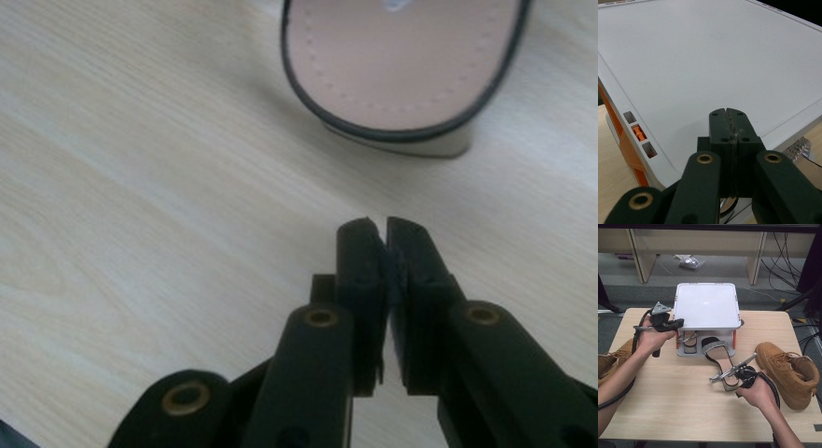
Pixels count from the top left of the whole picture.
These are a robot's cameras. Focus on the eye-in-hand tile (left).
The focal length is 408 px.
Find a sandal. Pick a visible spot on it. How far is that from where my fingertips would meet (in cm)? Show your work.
Where the fingertips would meet: at (373, 247), depth ≈ 11.2 cm
Sandal: at (404, 64), depth ≈ 13.5 cm
Forward = object depth - fingertip depth = 13.5 - 11.2 = 2.3 cm
Right of the fingertips ≈ 1.2 cm
Down from the fingertips ≈ -6.0 cm
Distance = √(forward² + right² + down²) = √(2.3² + 1.2² + (-6.0)²) = 6.5 cm
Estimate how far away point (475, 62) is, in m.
0.131
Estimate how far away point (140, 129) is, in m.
0.151
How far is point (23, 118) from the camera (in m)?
0.157
